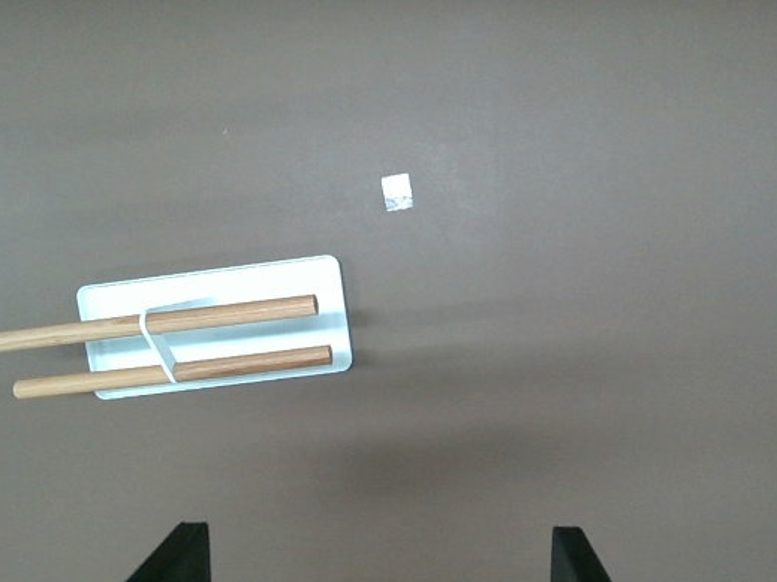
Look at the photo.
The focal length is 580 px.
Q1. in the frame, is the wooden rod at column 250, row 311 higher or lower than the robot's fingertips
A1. The wooden rod at column 250, row 311 is higher in the frame.

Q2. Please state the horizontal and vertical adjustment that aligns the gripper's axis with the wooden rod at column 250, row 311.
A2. Move 11 centimeters left and 5 centimeters up.

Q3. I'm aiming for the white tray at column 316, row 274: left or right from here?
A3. left

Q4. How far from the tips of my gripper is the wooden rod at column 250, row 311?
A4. I'd put it at 26 centimeters.

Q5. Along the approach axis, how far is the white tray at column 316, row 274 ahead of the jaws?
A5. 37 centimeters along the approach axis.

